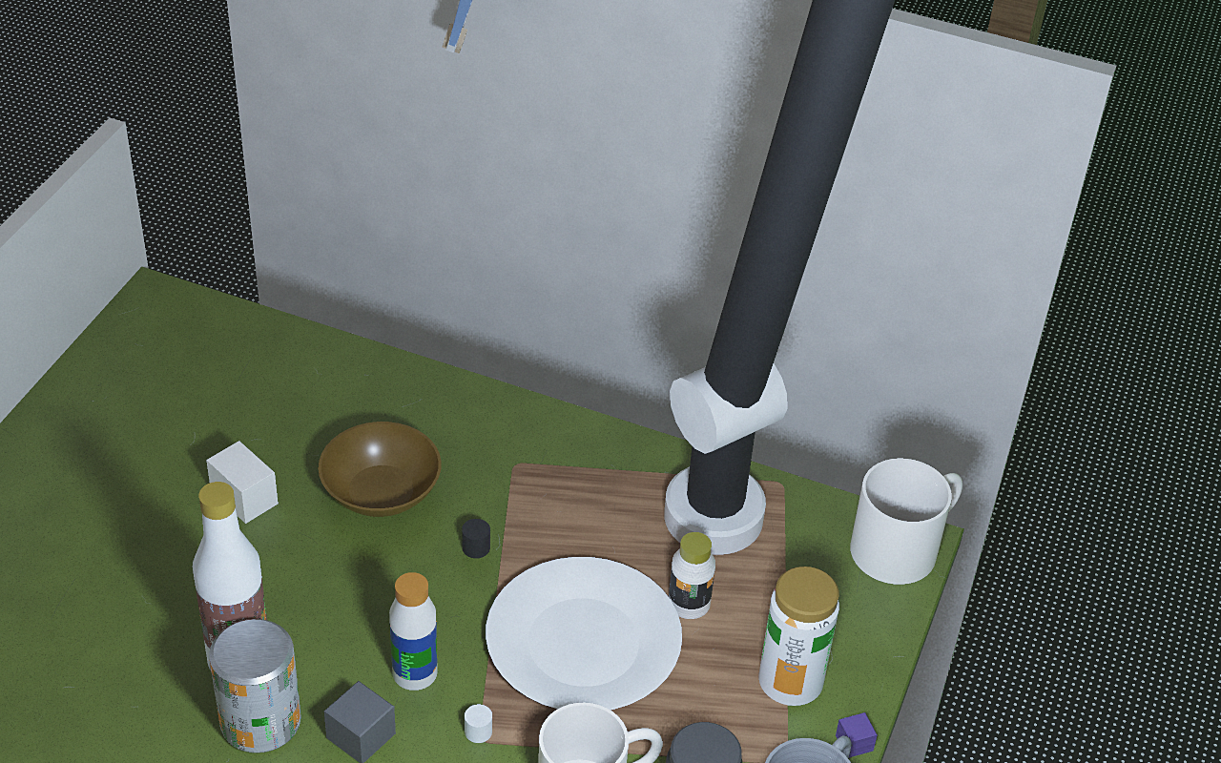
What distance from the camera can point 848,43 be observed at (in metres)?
1.472

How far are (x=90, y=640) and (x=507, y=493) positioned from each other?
44.4 centimetres

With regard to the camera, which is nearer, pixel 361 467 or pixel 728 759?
pixel 728 759

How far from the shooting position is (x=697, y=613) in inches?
74.77

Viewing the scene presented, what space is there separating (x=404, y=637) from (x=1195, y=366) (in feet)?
6.812

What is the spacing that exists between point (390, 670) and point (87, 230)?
24.60 inches

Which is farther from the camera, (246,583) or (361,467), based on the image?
(361,467)

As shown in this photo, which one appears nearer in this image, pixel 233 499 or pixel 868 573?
pixel 233 499

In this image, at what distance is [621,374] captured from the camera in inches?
96.15

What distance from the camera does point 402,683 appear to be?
5.986 feet

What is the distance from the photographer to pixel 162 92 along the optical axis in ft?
12.670

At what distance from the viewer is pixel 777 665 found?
179.5 centimetres

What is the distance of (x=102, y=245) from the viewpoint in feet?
7.027

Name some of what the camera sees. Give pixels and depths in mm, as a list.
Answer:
- bowl [380,468]: 2023 mm
- jar [798,635]: 1754 mm

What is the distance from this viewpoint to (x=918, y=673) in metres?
2.600

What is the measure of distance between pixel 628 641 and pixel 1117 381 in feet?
5.802

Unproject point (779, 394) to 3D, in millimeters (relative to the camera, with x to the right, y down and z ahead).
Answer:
(163, 12, 1859)

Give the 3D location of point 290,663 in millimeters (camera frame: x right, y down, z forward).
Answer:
(-284, 250, 1714)
